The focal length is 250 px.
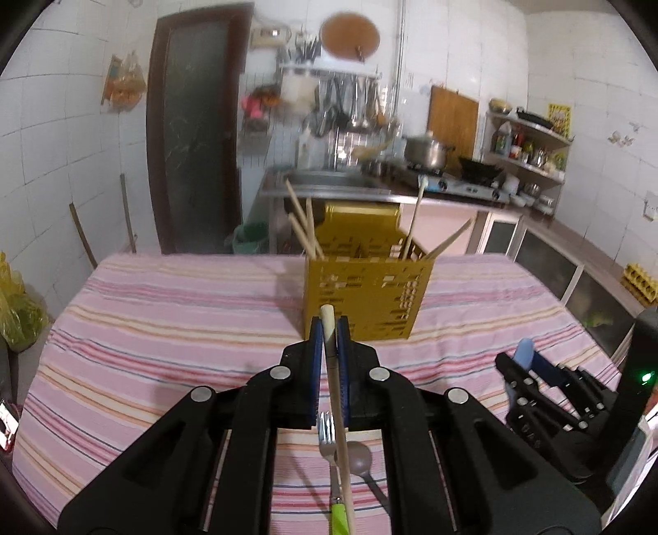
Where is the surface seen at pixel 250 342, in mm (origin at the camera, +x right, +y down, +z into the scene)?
(-104, 106, 314)

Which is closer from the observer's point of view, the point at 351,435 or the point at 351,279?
the point at 351,435

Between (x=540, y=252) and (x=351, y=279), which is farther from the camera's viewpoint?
(x=540, y=252)

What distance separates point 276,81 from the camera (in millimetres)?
1169

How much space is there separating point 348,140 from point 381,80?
1.509 ft

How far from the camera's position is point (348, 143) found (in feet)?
4.604

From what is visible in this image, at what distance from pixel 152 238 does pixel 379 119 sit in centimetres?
172.8

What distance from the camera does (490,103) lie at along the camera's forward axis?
1388 millimetres

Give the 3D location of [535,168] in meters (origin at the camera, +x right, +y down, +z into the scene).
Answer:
(1.481, -0.672, 1.280)

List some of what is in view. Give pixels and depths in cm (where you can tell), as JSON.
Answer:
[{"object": "pale wooden chopstick", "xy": [337, 395]}, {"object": "metal spoon", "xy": [356, 457], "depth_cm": 19.5}, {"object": "metal fork", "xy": [327, 436]}, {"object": "bench", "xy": [165, 329], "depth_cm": 30.2}]

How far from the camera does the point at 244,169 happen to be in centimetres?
142.4

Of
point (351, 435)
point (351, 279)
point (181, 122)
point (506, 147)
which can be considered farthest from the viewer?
point (506, 147)

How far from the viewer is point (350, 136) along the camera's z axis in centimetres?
138.5

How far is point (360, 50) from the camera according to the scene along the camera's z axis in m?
1.128

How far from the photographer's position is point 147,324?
0.989ft

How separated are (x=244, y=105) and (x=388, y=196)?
0.988 meters

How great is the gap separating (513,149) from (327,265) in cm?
197.1

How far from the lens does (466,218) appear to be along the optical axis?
50.05 inches
